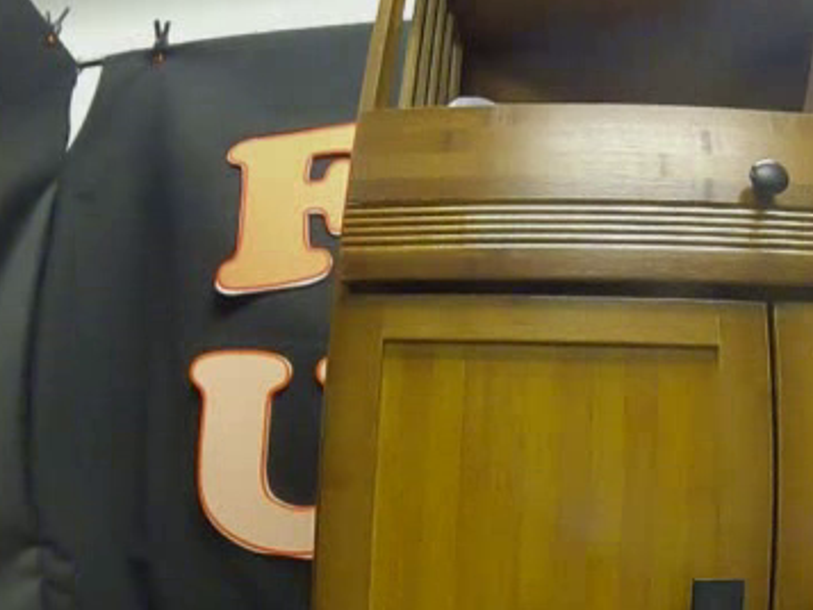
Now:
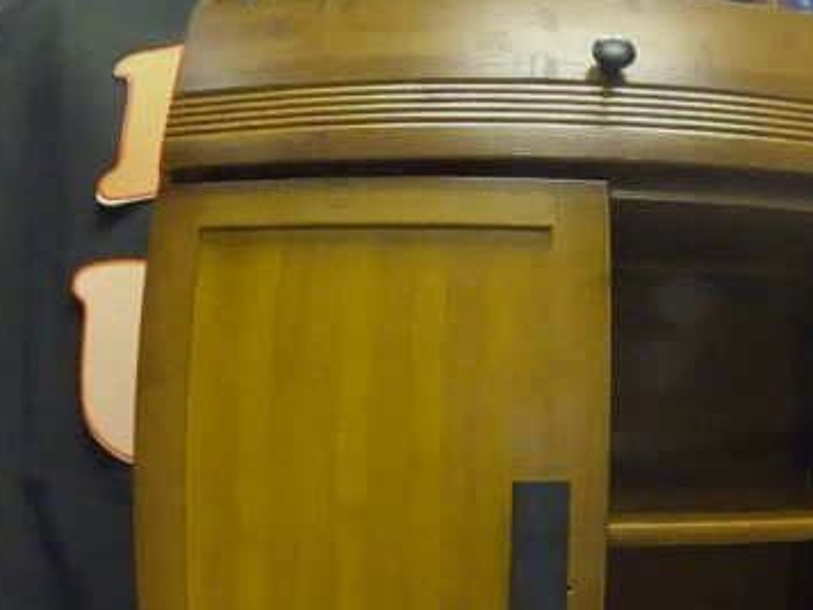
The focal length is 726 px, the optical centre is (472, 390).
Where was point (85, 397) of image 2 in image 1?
[202, 482]
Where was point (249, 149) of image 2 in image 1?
[429, 264]
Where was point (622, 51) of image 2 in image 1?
[775, 175]
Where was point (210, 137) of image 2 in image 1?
[389, 250]
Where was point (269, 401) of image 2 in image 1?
[456, 507]
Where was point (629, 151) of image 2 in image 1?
[785, 272]
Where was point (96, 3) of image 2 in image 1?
[203, 84]
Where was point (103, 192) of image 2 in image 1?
[222, 281]
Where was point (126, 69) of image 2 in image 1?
[239, 156]
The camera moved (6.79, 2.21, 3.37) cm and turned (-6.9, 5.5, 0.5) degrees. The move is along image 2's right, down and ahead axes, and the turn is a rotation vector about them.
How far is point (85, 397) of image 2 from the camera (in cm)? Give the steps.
Same point in image 1: (202, 482)
Lens distortion: too large to triangulate
Depth by eye ≈ 91.9 cm
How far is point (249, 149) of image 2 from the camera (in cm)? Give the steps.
Same point in image 1: (429, 264)
Lens distortion: too large to triangulate
Depth by eye ≈ 43.0 cm
